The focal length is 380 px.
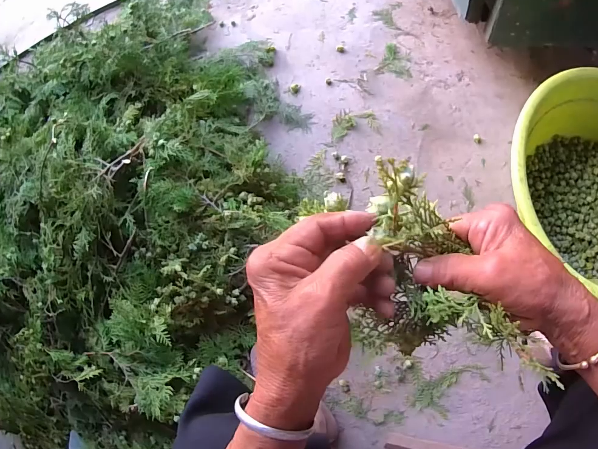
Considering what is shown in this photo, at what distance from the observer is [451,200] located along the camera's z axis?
0.71m

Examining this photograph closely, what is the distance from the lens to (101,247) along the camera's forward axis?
2.123 ft

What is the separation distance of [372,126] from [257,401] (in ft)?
2.15

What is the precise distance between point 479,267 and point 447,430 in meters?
0.59

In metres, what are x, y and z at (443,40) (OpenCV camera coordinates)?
(0.331, -0.441, 0.766)

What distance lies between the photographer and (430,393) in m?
0.64

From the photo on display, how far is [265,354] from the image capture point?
0.22 metres

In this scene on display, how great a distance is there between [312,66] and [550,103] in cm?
52.7

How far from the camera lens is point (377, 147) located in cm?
75.6

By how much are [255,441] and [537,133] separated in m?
0.77

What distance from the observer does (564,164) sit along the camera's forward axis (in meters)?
0.65

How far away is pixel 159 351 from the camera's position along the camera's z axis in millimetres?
590

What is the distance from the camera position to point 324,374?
220 mm

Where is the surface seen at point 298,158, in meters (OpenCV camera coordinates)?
(-0.003, -0.136, 0.779)

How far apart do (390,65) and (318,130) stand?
9.00 inches

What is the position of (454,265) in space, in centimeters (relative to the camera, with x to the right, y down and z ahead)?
(10.1, 2.9, 23.0)

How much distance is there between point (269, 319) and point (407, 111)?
0.66 meters

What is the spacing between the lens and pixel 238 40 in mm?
861
